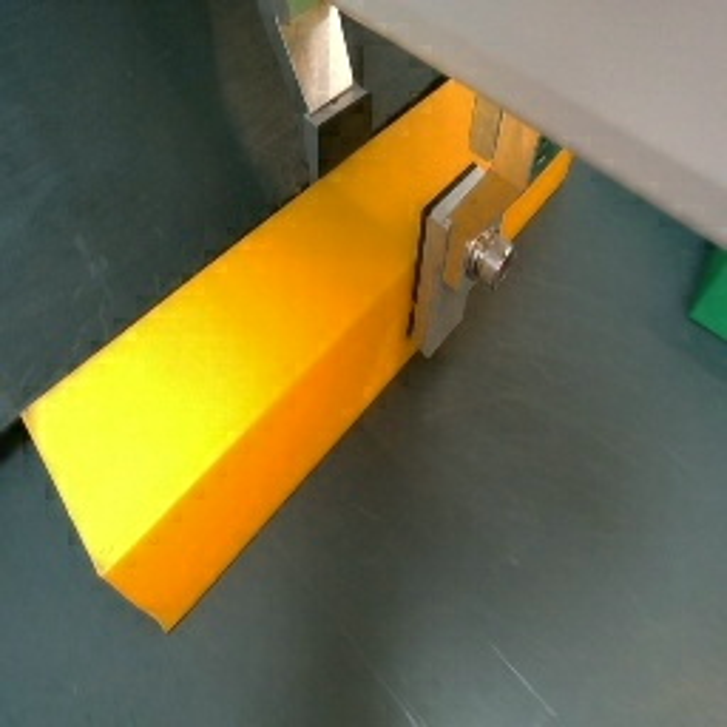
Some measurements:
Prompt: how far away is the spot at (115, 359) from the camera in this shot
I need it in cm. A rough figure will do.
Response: 10 cm

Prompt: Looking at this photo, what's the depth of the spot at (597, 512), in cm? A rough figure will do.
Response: 13 cm

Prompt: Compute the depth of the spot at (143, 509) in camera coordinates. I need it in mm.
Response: 84 mm

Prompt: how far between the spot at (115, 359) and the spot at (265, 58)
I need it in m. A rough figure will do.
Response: 0.11 m

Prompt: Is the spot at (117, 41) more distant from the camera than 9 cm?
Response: Yes

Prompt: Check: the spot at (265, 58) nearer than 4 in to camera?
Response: No

